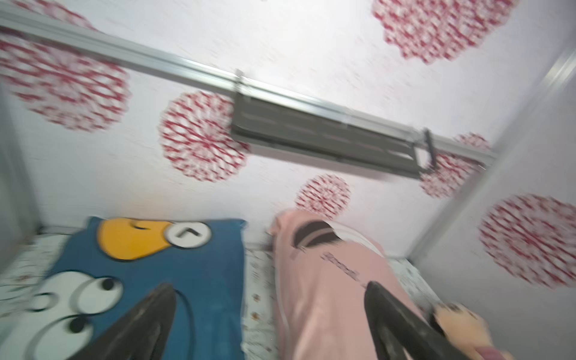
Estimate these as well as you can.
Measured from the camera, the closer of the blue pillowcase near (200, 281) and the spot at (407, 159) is the blue pillowcase near (200, 281).
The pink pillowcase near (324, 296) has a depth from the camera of 378 mm.
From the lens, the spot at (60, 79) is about 373 mm away.
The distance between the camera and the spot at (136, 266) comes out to 355 mm.
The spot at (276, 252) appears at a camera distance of 513 mm.
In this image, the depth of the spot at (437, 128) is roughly 546 mm.
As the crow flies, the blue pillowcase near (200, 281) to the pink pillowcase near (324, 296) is 230 mm.
